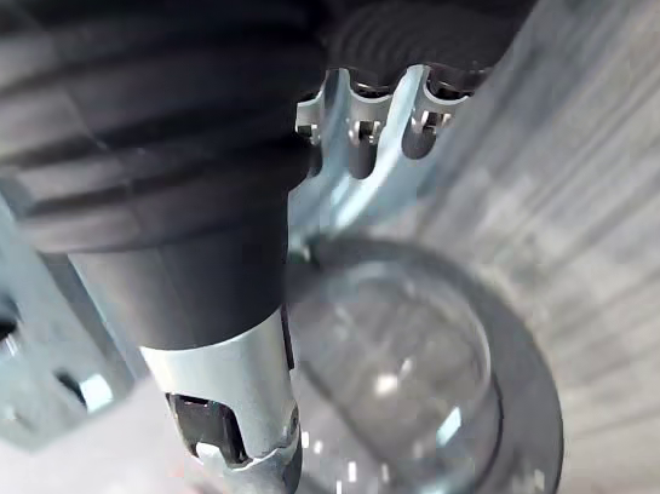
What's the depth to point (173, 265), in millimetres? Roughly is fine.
59 millimeters

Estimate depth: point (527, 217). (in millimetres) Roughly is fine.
669 millimeters

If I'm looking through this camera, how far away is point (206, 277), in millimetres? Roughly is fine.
62 millimeters

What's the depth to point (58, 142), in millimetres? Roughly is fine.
48 millimeters

